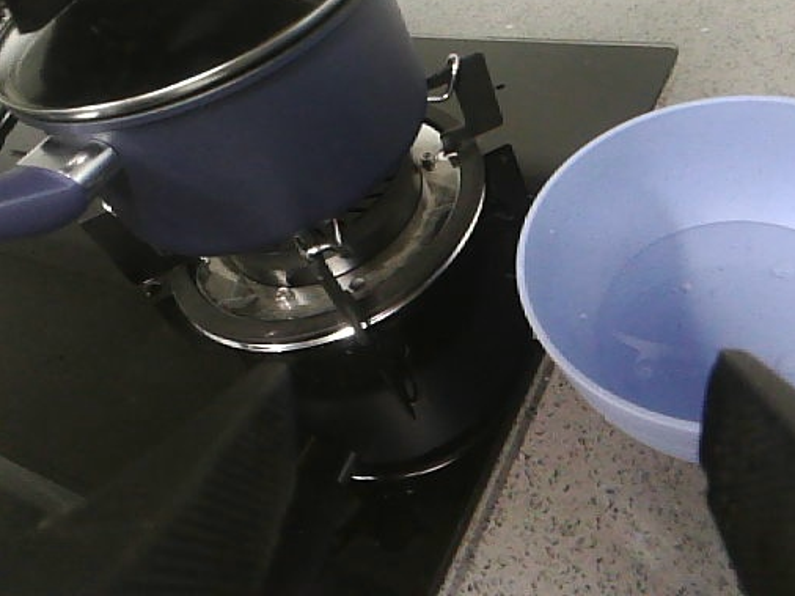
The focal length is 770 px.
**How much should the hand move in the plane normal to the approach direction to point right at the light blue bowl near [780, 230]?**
Right 117 millimetres and down 53 millimetres.

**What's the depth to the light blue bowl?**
323 millimetres.

